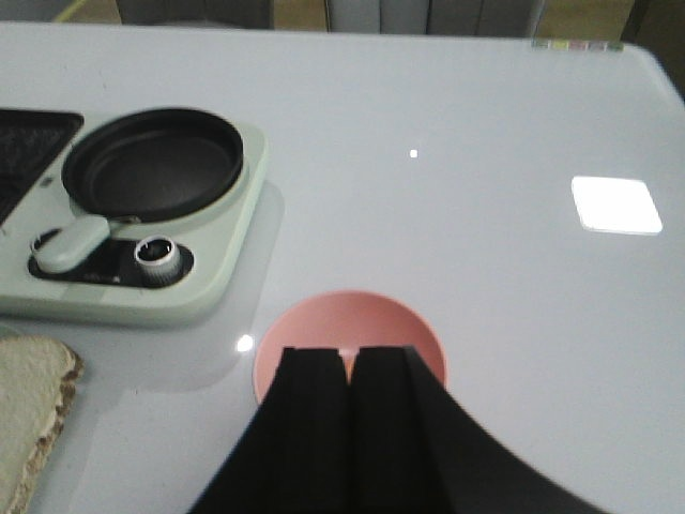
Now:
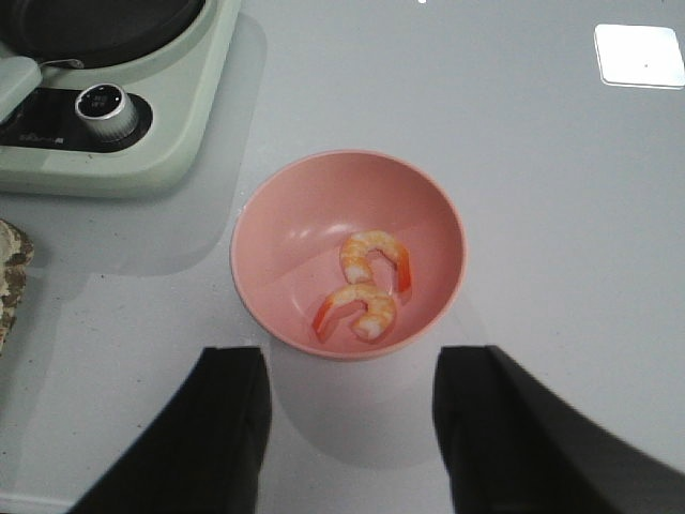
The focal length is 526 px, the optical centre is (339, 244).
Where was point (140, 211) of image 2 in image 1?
[173, 337]
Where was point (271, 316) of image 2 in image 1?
hidden
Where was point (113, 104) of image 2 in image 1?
[165, 252]
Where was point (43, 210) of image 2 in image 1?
[91, 335]
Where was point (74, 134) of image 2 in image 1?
[129, 274]
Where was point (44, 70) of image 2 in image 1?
[110, 225]
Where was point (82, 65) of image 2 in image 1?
[139, 220]
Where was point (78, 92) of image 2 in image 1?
[136, 242]
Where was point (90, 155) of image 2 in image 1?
[141, 291]
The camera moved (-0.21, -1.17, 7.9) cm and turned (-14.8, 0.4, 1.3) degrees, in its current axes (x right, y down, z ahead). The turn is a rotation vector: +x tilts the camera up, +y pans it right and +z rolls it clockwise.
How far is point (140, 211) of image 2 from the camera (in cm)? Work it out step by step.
Same point in image 1: (173, 337)
Lens distortion: small
Without the rotation = (173, 337) rotated by (14.8, -0.4, -1.3) degrees = (172, 204)
Shift in x = 172 - 140 = 32 px
Pixels from centre = 172 - 339 = -167 px
Depth = (focal length * move right - pixels from centre * move ahead) / shift = (526 * (-0.21) - (-167) * 7.9) / 32 = (-110.46 - (-1319.3)) / 32 = 1208.84 / 32 = 37.8 cm
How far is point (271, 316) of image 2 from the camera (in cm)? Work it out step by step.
Same point in image 1: hidden, so can't triangulate
Estimated depth: about 30.4 cm
